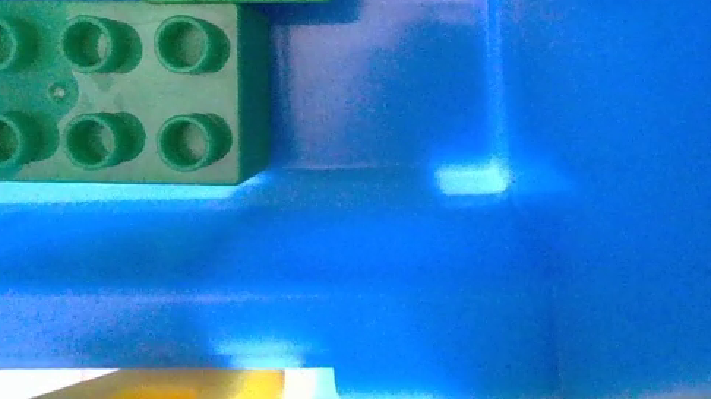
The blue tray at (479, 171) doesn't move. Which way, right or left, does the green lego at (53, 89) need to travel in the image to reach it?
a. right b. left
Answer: a
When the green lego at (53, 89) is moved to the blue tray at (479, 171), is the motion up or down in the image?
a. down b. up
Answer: a
